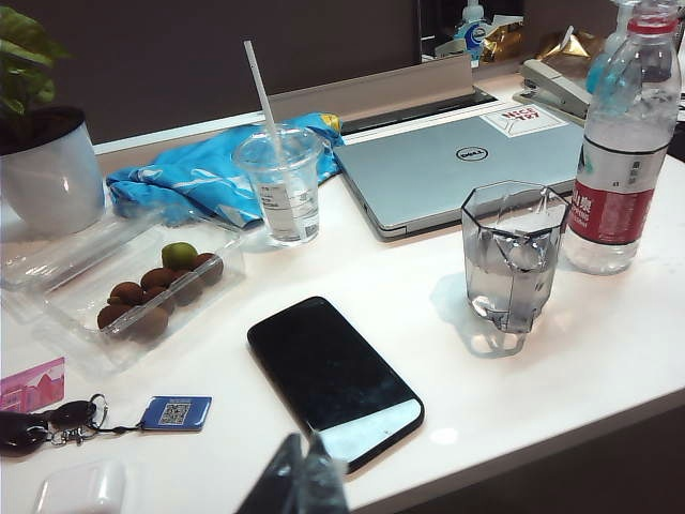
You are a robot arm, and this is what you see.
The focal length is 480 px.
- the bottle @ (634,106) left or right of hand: Right
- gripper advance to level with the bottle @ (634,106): 31.1 cm
